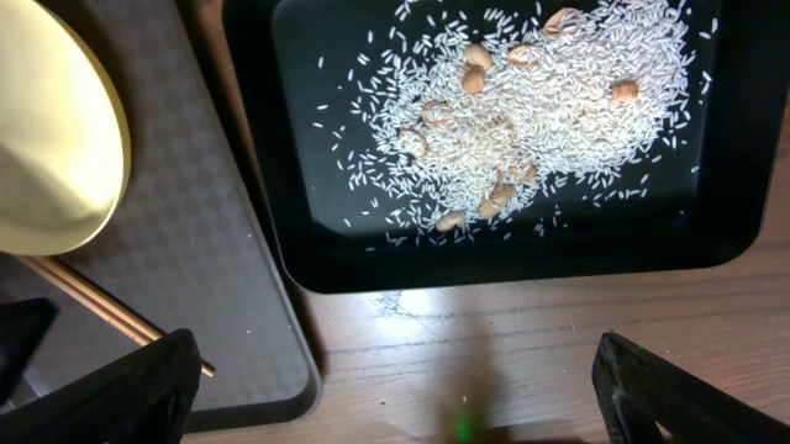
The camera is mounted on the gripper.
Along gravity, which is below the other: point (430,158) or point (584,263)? point (430,158)
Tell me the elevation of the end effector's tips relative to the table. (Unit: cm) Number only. 18.0
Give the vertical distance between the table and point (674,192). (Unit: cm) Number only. 0.0
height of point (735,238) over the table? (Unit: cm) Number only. 3.5
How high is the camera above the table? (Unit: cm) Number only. 25.4
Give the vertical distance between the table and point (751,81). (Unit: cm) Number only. 1.9
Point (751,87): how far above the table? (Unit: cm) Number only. 2.0
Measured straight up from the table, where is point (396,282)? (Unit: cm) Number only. 2.6
